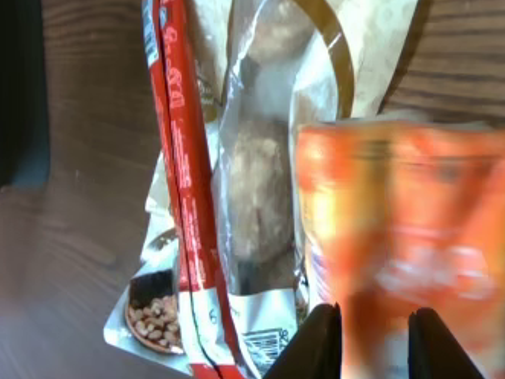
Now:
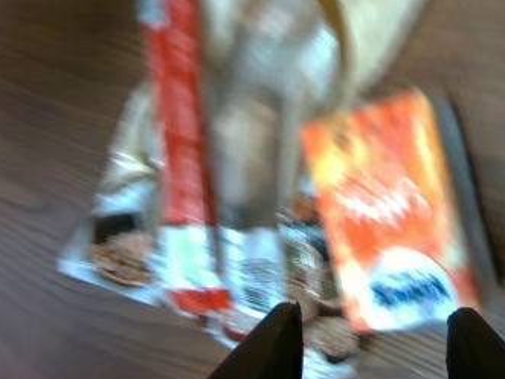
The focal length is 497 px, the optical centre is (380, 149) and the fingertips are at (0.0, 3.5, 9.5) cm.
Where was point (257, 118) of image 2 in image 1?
[256, 154]
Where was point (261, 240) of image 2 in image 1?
[271, 306]
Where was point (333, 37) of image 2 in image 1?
[326, 44]
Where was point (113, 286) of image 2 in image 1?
[153, 356]
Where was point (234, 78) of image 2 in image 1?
[228, 110]
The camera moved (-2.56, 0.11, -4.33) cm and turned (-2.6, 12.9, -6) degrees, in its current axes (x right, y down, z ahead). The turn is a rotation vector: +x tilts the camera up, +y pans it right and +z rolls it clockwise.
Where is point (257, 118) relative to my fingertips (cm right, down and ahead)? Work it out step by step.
Same point in image 1: (256, 154)
Lens distortion: small
Without the rotation = (256, 154) rotated by (2.6, -12.9, 6) degrees = (129, 110)
Parallax in x = 129 − 257 = -128 px
Pixels from centre = 129 − 380 = -251 px
Depth = (focal length × move right − pixels from centre × move ahead) ÷ parallax = (497 × (-2.56) − (-251) × (-4.33)) ÷ (-128) = (-1272.32 − 1086.83) ÷ (-128) = -2359.15 ÷ (-128) = 18.4 cm
Right of the camera = (x − centre x) × depth ÷ focal length = (257 − 380) × 18.4 ÷ 497 = -4.6 cm
Down from the camera = (y − centre y) × depth ÷ focal length = (118 − 149) × 18.4 ÷ 497 = -1.1 cm
Offset = (right, down, depth) − fingertips = (-4.6, -1.1, 18.4) − (0.0, 3.5, 9.5) = (-4.6, -4.6, 8.9) cm
Would the fingertips close on that exact spot? no
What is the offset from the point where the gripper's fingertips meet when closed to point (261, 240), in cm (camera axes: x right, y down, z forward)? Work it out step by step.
Same point in image 1: (271, 306)
Lens distortion: small
Without the rotation = (271, 306) rotated by (2.6, -12.9, 6) degrees = (132, 274)
Parallax in x = 132 − 261 = -129 px
Pixels from centre = 132 − 380 = -248 px
Depth = (focal length × move right − pixels from centre × move ahead) ÷ parallax = (497 × (-2.56) − (-248) × (-4.33)) ÷ (-129) = (-1272.32 − 1073.84) ÷ (-129) = -2346.16 ÷ (-129) = 18.2 cm
Right of the camera = (x − centre x) × depth ÷ focal length = (261 − 380) × 18.2 ÷ 497 = -4.4 cm
Down from the camera = (y − centre y) × depth ÷ focal length = (240 − 149) × 18.2 ÷ 497 = 3.3 cm
Offset = (right, down, depth) − fingertips = (-4.4, 3.3, 18.2) − (0.0, 3.5, 9.5) = (-4.4, -0.2, 8.7) cm
Would the fingertips close on that exact spot? no
